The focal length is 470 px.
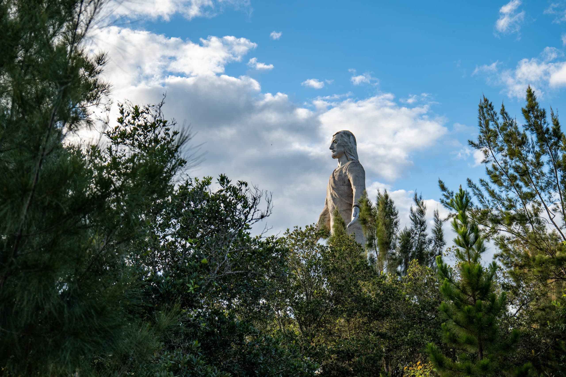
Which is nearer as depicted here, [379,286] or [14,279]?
[14,279]

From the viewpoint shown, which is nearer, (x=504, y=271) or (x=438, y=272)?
(x=438, y=272)

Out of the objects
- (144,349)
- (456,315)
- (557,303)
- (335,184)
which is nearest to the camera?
(144,349)

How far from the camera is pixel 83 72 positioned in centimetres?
334

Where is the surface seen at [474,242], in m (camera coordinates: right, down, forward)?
(3.11, 0.88, 7.67)

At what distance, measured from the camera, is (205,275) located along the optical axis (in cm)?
554

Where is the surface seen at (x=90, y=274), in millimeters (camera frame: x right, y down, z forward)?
(-1307, 582, 3203)

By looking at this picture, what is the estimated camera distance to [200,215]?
6.02 metres

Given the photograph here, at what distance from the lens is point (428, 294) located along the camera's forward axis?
10.3 meters

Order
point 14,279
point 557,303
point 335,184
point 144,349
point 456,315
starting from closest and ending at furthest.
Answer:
1. point 14,279
2. point 144,349
3. point 456,315
4. point 557,303
5. point 335,184

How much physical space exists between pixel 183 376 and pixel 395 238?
1175cm

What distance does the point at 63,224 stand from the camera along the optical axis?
2807 millimetres

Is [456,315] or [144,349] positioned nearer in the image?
[144,349]

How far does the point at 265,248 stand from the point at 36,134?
3.70m

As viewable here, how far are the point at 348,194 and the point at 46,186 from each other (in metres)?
12.3

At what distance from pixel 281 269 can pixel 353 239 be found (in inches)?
173

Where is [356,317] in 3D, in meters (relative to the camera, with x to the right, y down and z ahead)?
(1.47, 2.57, 9.39)

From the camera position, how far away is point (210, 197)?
6.15 meters

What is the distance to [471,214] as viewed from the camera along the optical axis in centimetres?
1079

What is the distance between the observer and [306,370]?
609 centimetres

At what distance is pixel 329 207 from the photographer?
14711 millimetres

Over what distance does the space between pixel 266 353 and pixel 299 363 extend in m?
0.44

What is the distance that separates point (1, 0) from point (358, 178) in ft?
38.1
